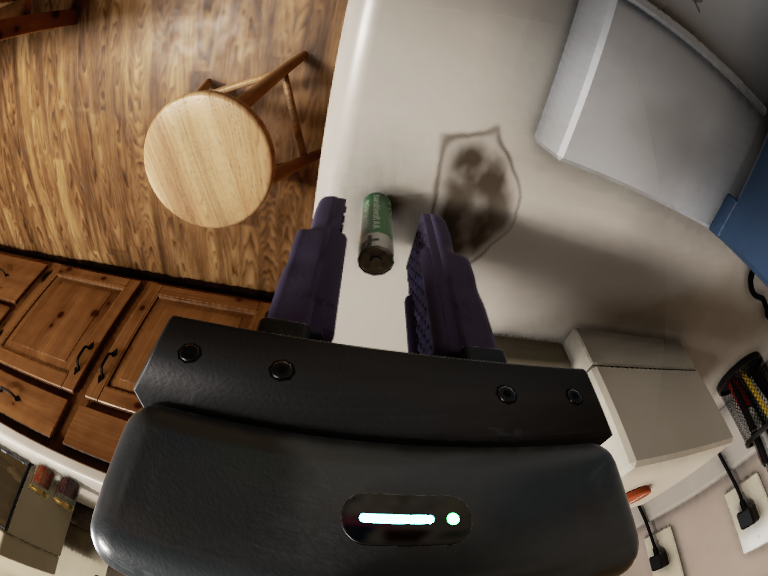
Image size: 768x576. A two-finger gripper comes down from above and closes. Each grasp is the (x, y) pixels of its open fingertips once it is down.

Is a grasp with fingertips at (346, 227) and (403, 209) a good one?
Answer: Yes

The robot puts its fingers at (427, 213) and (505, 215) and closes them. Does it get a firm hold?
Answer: No

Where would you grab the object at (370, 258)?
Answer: [[335, 223], [416, 224]]

